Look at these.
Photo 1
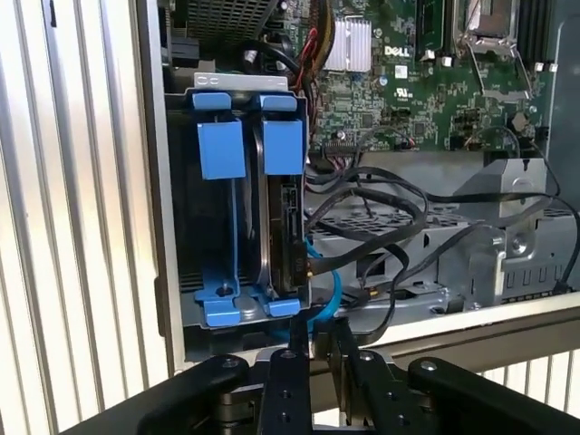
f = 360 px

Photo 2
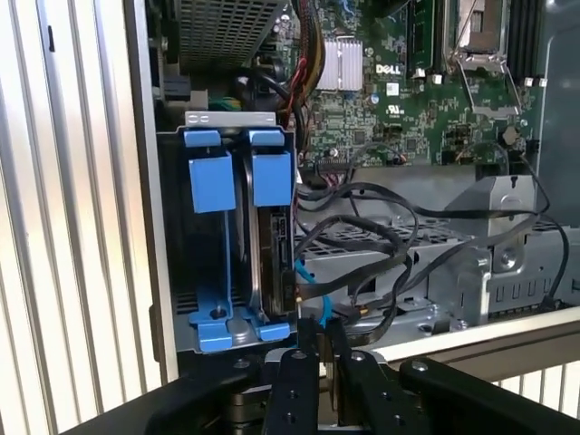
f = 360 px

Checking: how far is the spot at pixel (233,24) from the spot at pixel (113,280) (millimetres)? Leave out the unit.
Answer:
238
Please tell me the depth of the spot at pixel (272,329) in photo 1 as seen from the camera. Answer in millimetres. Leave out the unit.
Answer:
188
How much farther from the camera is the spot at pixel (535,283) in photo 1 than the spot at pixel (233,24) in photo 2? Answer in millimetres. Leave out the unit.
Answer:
126
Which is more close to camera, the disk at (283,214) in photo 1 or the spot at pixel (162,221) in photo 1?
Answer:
spot at pixel (162,221) in photo 1
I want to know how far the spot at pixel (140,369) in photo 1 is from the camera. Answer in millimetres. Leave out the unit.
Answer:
325
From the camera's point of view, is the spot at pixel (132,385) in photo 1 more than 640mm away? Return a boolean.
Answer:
False
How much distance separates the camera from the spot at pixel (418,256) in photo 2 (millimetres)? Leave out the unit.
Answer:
283
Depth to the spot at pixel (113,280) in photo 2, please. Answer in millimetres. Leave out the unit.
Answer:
317
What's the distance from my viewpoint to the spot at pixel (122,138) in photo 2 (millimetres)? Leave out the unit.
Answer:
307
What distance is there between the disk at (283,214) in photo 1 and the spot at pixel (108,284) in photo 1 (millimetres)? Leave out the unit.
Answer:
205
